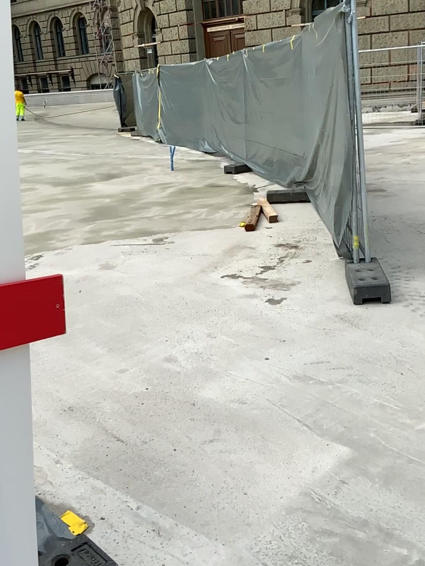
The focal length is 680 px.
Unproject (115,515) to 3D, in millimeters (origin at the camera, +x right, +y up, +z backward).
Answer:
(-366, -879, -2575)

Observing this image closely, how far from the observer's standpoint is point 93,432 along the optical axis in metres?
3.19

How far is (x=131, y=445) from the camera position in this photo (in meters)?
3.06

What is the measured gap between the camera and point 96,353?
409 cm

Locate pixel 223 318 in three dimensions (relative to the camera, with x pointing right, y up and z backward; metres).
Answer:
(0.07, -0.23, -4.51)

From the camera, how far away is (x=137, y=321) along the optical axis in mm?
4534

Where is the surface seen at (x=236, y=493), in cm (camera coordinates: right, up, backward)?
(9, -82, -266)

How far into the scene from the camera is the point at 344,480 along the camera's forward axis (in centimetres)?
269

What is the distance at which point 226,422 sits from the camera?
3.20m

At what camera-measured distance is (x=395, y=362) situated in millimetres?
3701

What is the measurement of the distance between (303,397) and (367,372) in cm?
44

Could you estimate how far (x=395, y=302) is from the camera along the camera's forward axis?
4560 mm

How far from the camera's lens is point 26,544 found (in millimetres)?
1676
